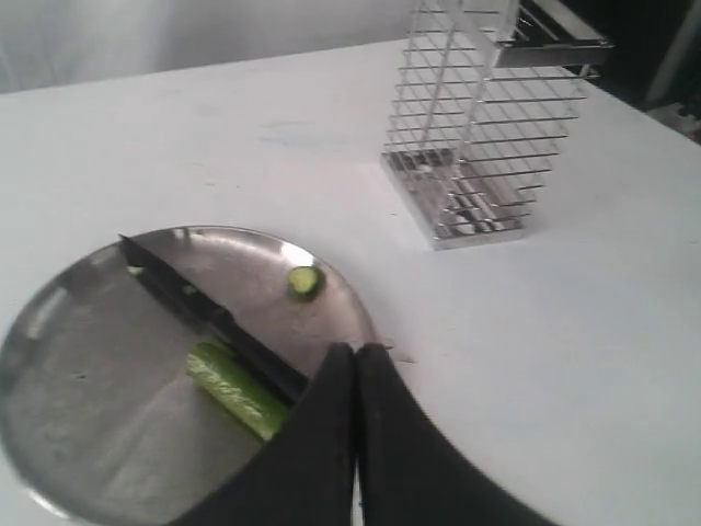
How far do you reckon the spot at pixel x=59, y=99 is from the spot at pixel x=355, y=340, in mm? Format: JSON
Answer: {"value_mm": 485}
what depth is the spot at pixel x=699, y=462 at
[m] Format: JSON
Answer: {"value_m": 0.371}
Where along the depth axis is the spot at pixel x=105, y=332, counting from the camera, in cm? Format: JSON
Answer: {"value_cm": 40.4}
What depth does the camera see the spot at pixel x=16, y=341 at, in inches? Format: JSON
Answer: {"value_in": 15.0}
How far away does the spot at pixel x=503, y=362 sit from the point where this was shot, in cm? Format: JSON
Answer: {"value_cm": 42.1}
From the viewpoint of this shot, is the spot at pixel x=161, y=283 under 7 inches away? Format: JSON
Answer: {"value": false}
